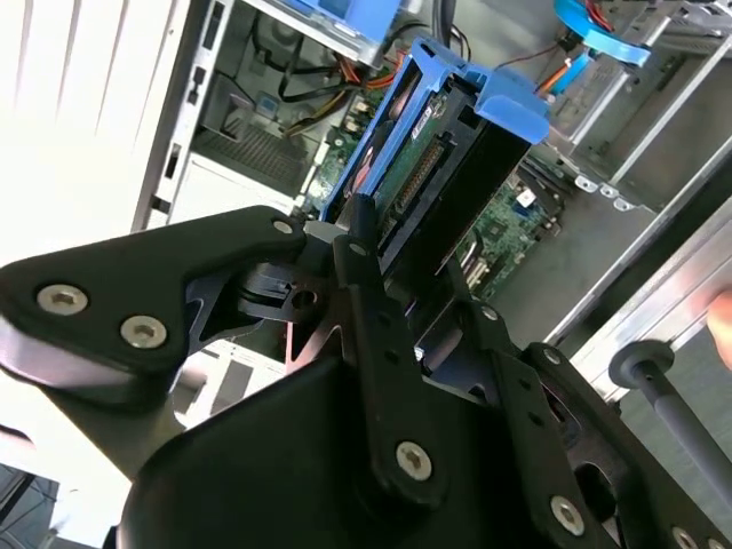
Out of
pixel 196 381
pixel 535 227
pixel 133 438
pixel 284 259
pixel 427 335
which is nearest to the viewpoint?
pixel 133 438

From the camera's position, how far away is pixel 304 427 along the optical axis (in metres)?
0.071

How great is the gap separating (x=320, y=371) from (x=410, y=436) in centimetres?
2.2

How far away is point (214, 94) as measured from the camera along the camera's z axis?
0.292 metres

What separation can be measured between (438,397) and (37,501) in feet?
8.896

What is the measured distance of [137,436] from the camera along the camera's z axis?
0.214 ft

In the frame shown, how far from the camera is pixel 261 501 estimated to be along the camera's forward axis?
0.058 metres

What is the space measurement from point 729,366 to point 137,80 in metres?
0.658

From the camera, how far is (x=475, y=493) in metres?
0.073

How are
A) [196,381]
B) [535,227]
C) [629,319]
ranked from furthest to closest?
[196,381], [629,319], [535,227]

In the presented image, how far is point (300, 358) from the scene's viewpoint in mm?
109

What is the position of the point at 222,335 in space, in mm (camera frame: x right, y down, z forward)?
(-33, 15, 104)

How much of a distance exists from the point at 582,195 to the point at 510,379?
0.417m

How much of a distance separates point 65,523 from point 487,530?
2659mm

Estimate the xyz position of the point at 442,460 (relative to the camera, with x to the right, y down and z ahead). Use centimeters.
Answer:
(1.2, 2.8, 6.8)

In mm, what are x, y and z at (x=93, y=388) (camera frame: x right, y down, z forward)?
(-39, 17, 64)

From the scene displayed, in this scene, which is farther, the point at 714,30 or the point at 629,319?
the point at 629,319

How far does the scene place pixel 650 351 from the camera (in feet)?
1.896

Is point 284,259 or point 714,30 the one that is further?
point 714,30

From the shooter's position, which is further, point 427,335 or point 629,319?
point 629,319

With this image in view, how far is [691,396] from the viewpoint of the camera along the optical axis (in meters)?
1.777

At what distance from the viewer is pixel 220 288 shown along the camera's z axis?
9.5 cm

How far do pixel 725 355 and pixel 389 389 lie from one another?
0.617 meters
